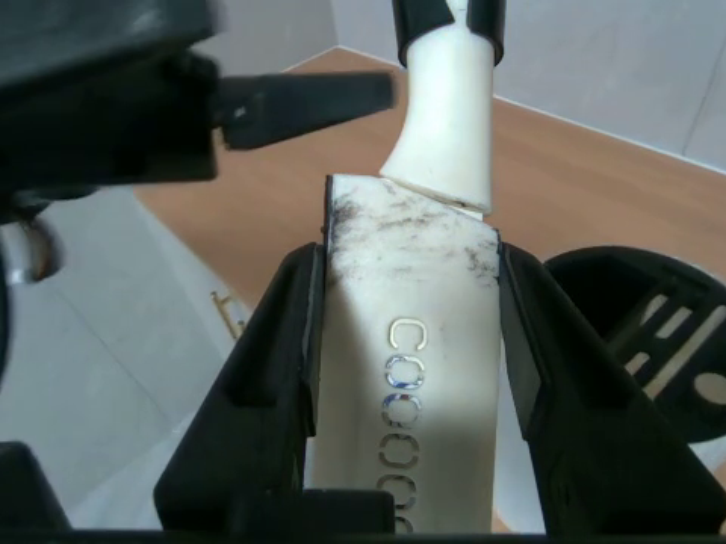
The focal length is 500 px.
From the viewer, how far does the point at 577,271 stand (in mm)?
338

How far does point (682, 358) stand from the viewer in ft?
0.95

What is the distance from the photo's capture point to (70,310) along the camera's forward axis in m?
1.03

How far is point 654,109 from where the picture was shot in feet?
2.29

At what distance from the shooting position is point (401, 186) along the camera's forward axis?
0.473 feet

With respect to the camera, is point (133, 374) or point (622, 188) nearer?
point (622, 188)

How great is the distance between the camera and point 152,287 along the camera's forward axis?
3.670ft

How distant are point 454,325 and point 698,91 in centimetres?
71.2

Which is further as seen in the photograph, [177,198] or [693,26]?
[177,198]

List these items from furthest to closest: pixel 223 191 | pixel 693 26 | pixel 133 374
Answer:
pixel 133 374
pixel 223 191
pixel 693 26

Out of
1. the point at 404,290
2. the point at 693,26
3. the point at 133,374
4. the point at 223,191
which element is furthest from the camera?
the point at 133,374

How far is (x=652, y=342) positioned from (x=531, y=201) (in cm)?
44.6

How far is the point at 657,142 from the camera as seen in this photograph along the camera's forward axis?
0.72 meters

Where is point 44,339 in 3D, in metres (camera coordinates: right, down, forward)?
(-0.657, 0.139, 1.022)

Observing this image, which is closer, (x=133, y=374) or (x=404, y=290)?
(x=404, y=290)

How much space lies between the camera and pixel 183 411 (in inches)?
53.85

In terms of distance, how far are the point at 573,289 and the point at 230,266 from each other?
512 millimetres

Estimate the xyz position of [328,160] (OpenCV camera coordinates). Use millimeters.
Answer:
(-62, -202, 896)

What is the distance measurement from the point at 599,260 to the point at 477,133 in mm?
236

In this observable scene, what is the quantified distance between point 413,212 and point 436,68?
4.5cm

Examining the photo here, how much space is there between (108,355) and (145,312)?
131mm

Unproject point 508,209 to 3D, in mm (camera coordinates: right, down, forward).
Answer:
(212, -91, 711)

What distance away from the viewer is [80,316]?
3.442 ft
